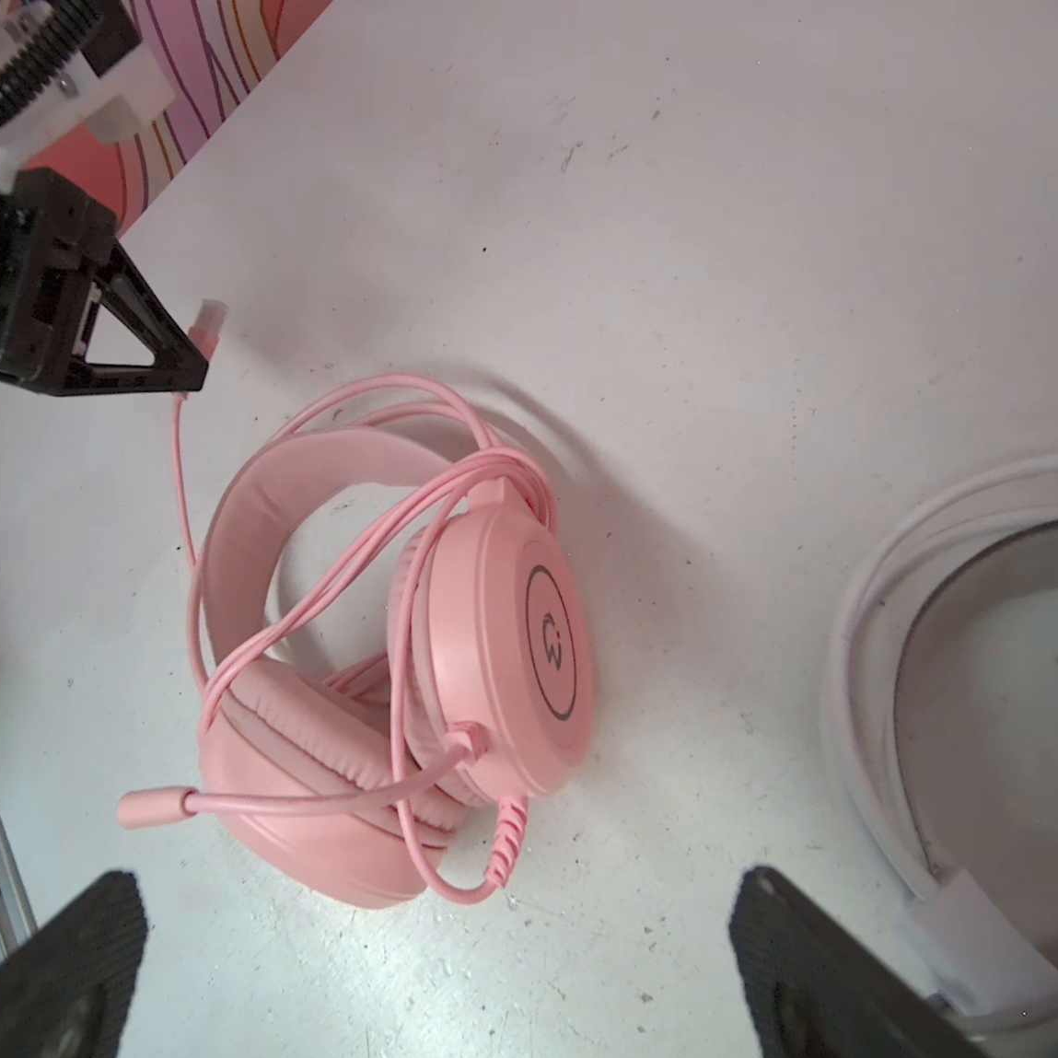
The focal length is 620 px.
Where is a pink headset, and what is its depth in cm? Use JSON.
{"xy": [291, 749], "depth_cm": 19.3}
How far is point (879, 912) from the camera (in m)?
0.209
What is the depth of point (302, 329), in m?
0.405
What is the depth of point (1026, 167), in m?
0.274
